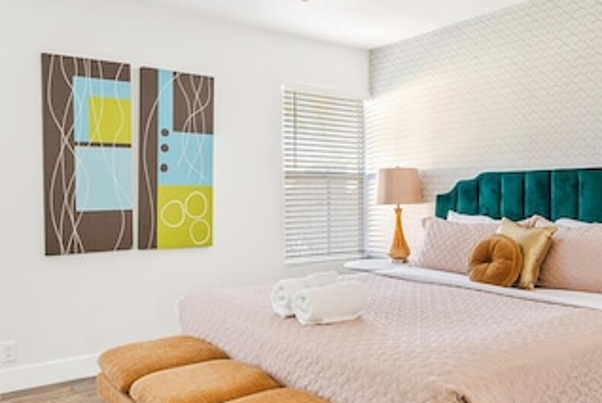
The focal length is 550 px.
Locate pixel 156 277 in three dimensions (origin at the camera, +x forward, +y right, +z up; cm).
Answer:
(417, -103, -55)

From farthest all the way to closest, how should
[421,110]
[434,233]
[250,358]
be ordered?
[421,110]
[434,233]
[250,358]

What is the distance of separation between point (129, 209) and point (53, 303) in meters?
0.77

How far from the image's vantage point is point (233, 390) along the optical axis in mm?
2042

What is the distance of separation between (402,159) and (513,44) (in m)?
1.44

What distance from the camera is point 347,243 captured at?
5159 mm

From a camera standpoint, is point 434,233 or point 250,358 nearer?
point 250,358

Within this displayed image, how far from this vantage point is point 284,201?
4.74 m

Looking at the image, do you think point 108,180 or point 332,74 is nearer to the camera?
point 108,180

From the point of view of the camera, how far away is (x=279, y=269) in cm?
468

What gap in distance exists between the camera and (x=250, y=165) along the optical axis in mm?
4537

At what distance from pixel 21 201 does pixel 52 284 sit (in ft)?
1.88

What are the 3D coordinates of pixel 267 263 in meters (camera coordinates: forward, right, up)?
(4.62, -0.25, -0.52)

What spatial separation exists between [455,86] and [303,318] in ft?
9.28

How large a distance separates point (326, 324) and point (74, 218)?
226 cm

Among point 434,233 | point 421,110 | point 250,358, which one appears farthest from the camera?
point 421,110

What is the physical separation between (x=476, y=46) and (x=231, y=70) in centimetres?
195

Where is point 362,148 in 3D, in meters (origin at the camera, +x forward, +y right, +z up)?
(5.31, 0.62, 0.52)

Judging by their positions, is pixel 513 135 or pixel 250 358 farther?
pixel 513 135

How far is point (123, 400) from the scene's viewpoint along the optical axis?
2.35 meters

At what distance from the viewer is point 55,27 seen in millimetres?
3799

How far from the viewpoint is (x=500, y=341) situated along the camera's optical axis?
75.2 inches

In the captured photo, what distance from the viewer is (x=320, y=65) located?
4944mm
